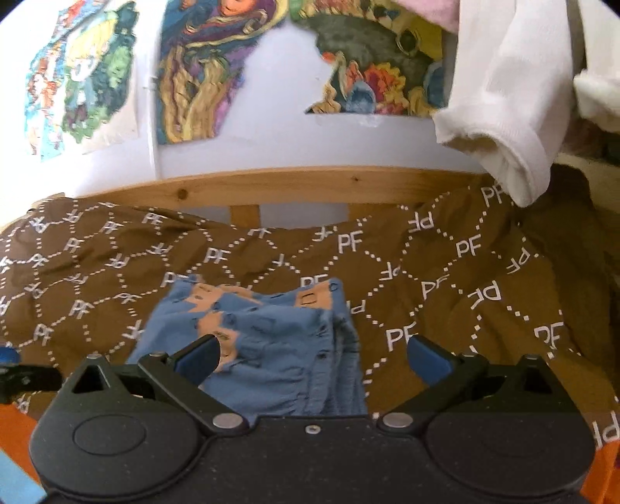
is the point at (510, 256) nearer to camera compared to the white garment located at (515, 105)
(yes/no)
no
is the point at (353, 392) nearer to camera compared to the point at (145, 480)
(yes/no)
no
is the point at (426, 121) nearer to camera compared to the point at (260, 330)
(yes/no)
no
is the point at (472, 156) nearer to camera compared to the point at (389, 168)
(yes/no)
yes
distance the point at (472, 156) and the white garment located at (515, 105)
(in centimeters)
The distance is about 17.1 centimetres.
Based on this photo, what's the distance between the point at (389, 168) and the point at (426, 121)? (in centimeters)
approx 13.2 centimetres
